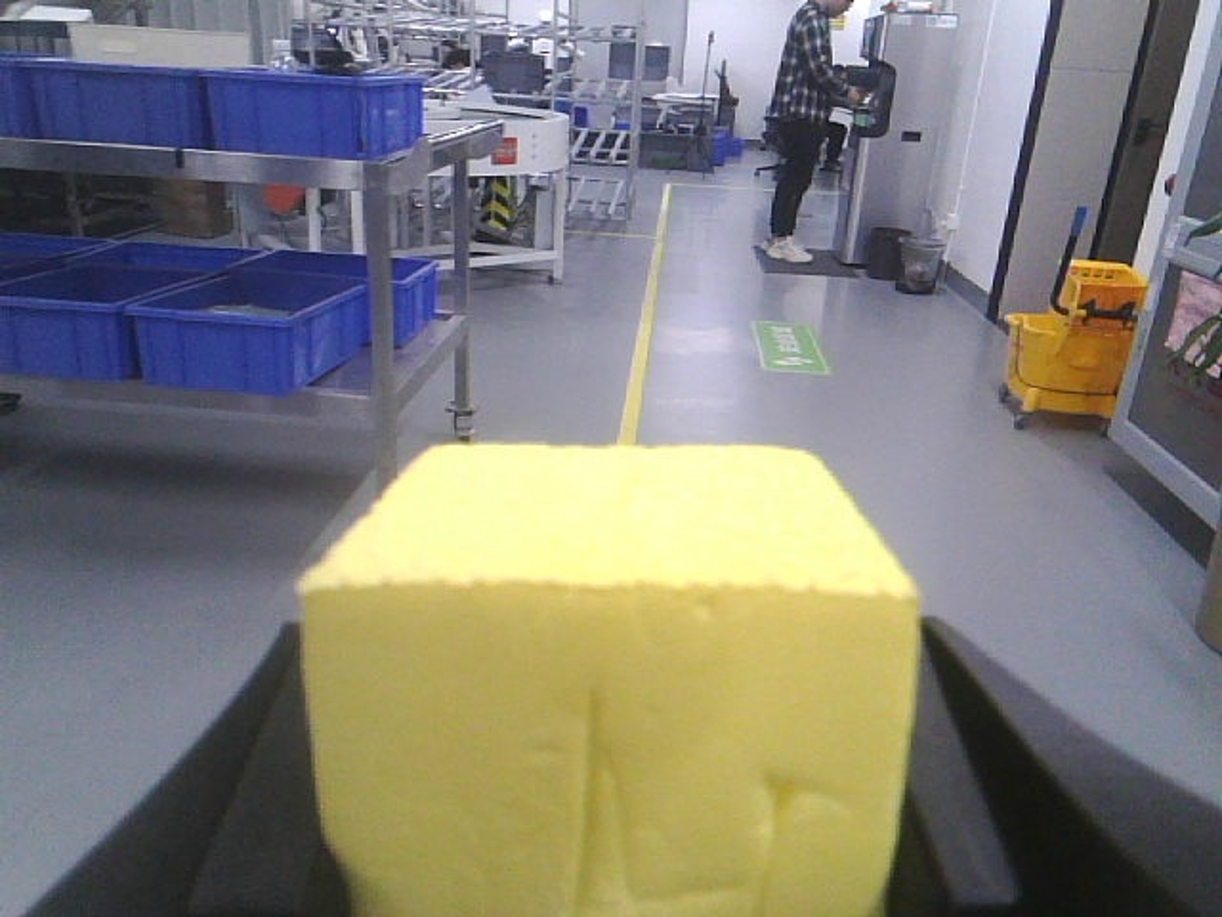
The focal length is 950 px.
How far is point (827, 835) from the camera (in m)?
0.08
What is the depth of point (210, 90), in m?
1.87
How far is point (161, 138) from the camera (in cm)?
189.1
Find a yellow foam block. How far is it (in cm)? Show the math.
Location: (613, 677)
Endpoints: (306, 681), (913, 681)
Apparent size = 913 - 306 = 607 px
Physical size ≈ 4.8 cm
Distance from the camera = focal length × physical size / apparent size = 950 × 4.8 / 607 = 7.5 cm
